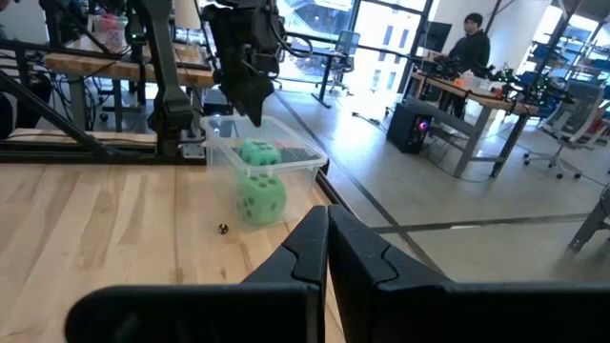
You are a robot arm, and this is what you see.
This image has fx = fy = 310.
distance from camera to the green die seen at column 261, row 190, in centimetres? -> 56.0 centimeters
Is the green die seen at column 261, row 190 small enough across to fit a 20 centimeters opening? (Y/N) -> Y
